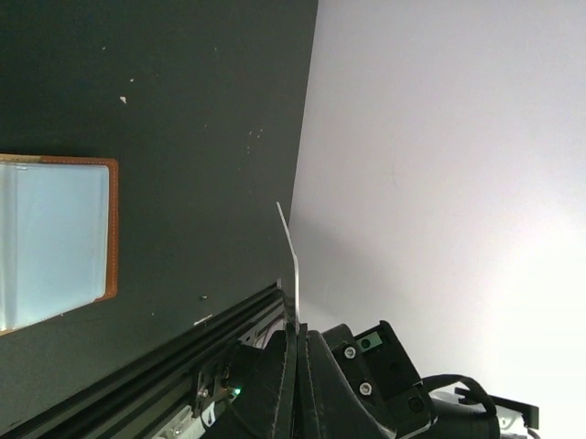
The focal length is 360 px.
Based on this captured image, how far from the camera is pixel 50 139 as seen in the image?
0.718 ft

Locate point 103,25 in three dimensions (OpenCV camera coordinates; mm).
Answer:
(-130, -134, 242)

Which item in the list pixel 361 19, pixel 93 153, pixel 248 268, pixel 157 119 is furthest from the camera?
pixel 361 19

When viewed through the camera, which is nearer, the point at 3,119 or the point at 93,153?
the point at 3,119

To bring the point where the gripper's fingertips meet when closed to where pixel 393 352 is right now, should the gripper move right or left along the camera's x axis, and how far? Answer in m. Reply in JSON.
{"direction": "right", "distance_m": 0.062}

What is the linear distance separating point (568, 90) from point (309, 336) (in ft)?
2.73

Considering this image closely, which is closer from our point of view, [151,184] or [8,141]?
[8,141]

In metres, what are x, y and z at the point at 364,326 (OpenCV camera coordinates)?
(0.155, 0.227, 0.785)

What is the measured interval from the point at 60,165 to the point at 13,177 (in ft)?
0.10

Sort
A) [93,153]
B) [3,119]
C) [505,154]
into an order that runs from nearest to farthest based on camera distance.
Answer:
[3,119], [93,153], [505,154]

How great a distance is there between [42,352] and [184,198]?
0.18 metres

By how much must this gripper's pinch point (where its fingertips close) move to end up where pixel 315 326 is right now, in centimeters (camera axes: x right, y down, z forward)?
(4.8, 20.4, 71.6)

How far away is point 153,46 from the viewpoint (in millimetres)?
292

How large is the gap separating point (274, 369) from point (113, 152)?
0.830 ft

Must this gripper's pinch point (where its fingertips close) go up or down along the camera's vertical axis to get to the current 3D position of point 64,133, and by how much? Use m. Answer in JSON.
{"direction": "up", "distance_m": 0.090}

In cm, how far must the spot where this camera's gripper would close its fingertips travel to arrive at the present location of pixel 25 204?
19.2

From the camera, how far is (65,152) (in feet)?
0.75

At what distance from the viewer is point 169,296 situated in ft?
1.21

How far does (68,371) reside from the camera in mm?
257

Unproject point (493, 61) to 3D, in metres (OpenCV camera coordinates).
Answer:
(0.396, -0.319, 0.706)

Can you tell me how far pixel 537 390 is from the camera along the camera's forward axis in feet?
2.30

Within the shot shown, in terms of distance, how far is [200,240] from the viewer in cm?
41.2

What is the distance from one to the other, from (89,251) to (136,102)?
4.77 inches

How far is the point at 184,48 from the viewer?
0.33 meters

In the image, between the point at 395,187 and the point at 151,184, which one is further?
the point at 395,187

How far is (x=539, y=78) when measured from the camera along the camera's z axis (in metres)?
0.69

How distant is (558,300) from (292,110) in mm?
629
